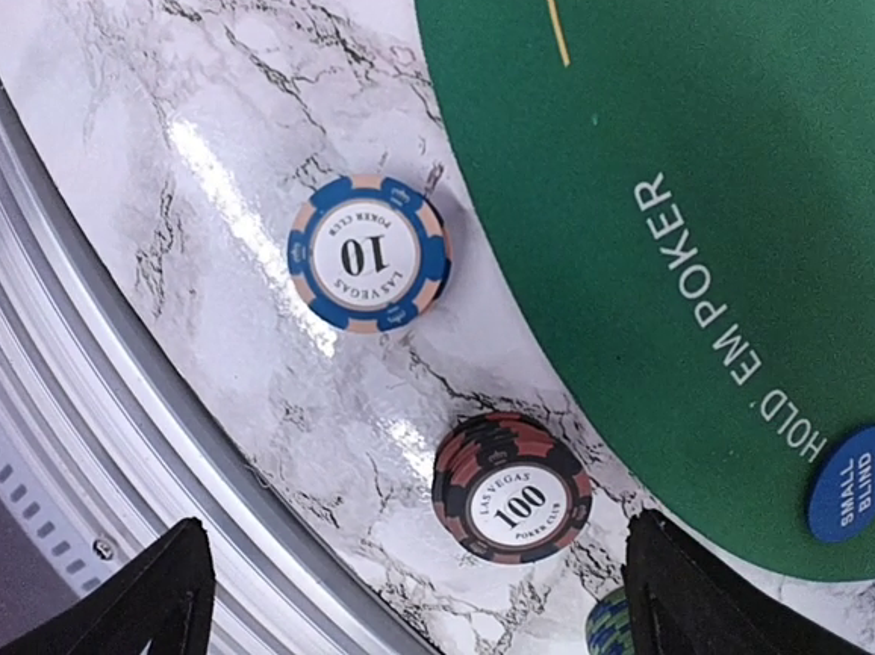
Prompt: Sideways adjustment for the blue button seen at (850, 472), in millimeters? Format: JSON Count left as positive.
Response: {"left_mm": -157}

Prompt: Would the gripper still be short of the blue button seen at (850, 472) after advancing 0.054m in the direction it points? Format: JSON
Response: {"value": false}

